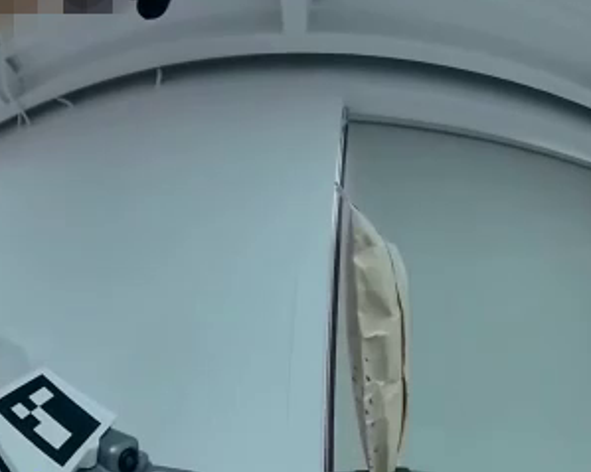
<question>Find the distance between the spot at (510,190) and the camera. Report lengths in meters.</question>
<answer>1.226 meters.</answer>
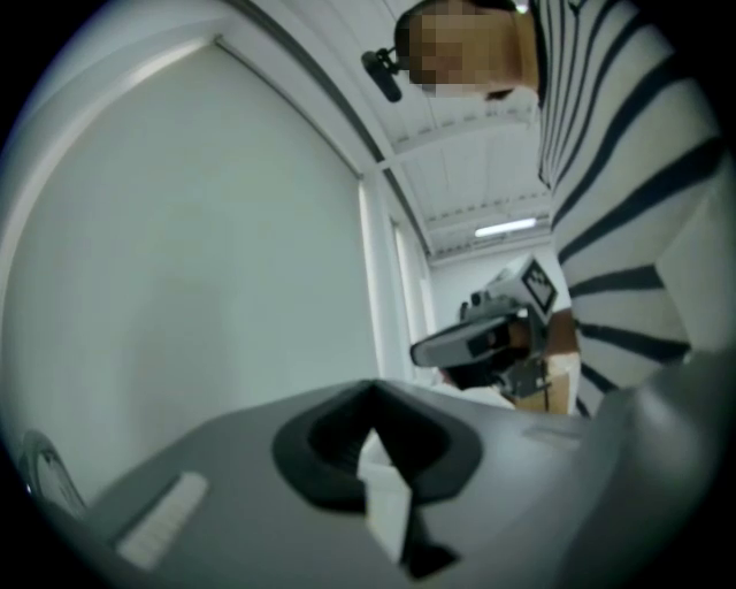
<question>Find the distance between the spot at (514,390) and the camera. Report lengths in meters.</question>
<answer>0.149 meters.</answer>
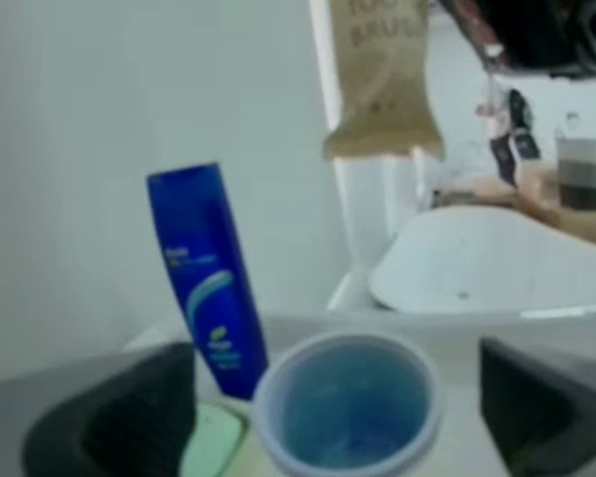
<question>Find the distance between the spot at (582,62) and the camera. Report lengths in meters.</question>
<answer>0.089 meters.</answer>
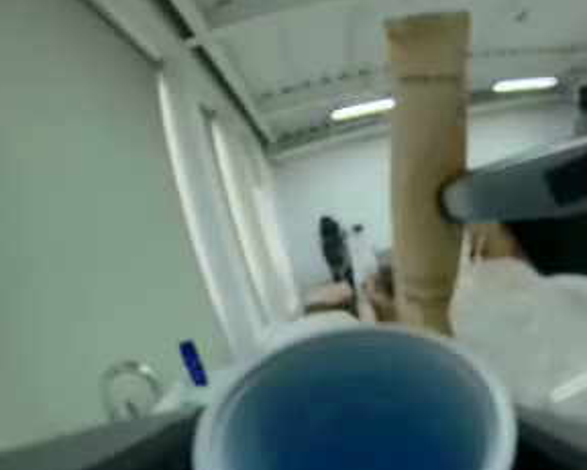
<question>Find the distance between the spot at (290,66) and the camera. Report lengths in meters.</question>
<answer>3.060 meters.</answer>
